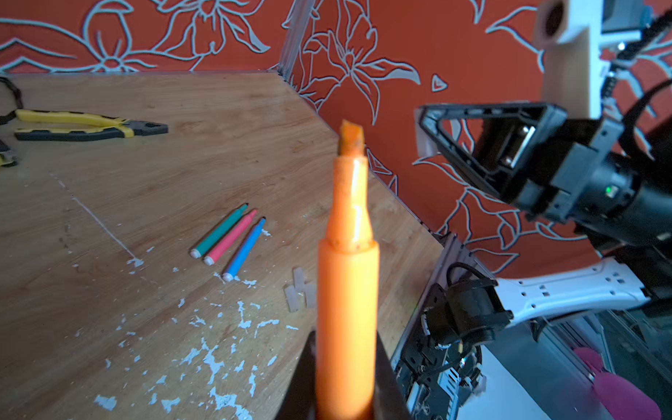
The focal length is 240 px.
Is the spot at pixel (189, 105) nearer to the camera than the spot at pixel (360, 58), or the other way round?

the spot at pixel (189, 105)

From the camera's point of view, is the spot at pixel (387, 223) more than 1 metre away? Answer yes or no.

no

For this image, determine the depth of the spot at pixel (570, 87).

0.166 metres

depth check: the spot at pixel (598, 105) beyond the spot at pixel (623, 326)? Answer yes or no.

no

the depth at the spot at pixel (592, 44)?

0.152 metres

Find the real distance, not the image one, between the spot at pixel (189, 105) and the spot at pixel (623, 326).

1.506 metres

Estimate, in the real 3D scene, the distance from the spot at pixel (592, 44) to the spot at pixel (598, 105).

0.036 metres

If you measured straight from the spot at pixel (387, 223) to the spot at pixel (360, 58) with a ruler, what would you get?

0.438 metres

